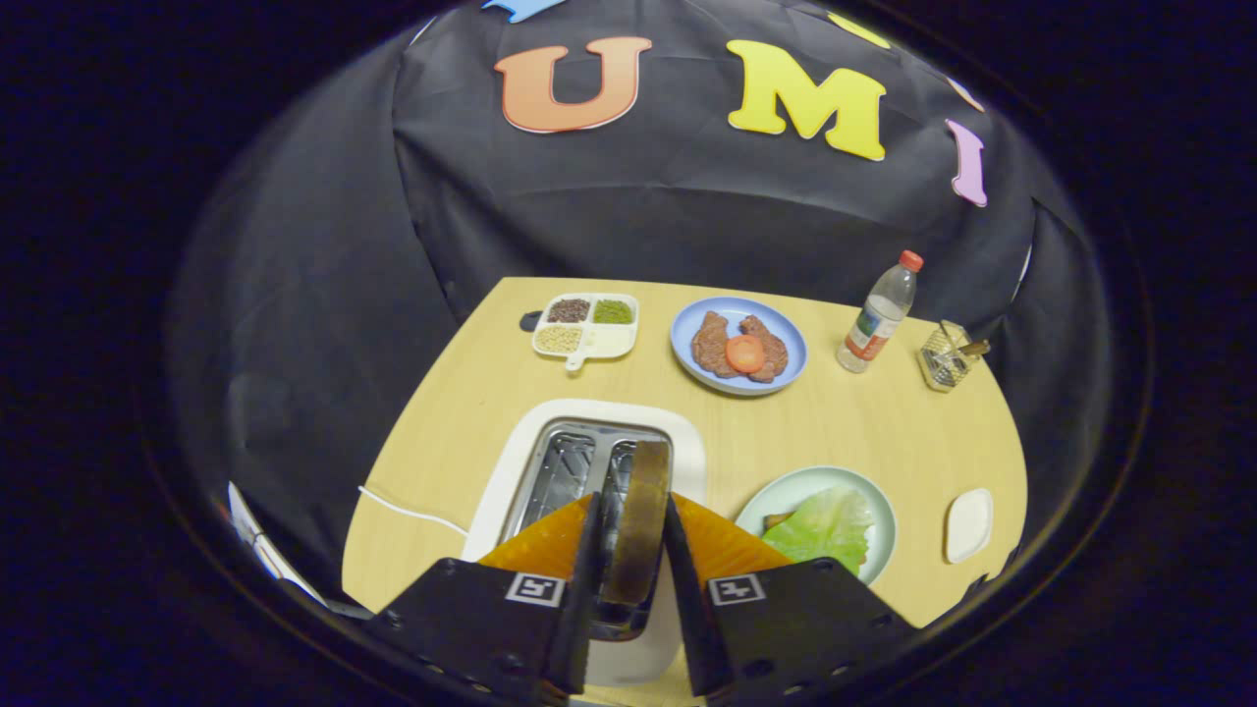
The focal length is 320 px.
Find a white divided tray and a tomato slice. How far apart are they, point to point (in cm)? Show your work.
White divided tray: at (609, 340), depth ≈ 46.0 cm
Tomato slice: at (743, 350), depth ≈ 43.0 cm
Offset across the image ≈ 19.2 cm
Depth offset = 46.0 − 43.0 = 3.0 cm
Total distance = √(offset across the image² + depth offset²) = √(19.2² + 3.0²) = 19.4 cm
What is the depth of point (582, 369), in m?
0.43
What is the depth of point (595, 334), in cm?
46.6
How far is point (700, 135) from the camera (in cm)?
45.0
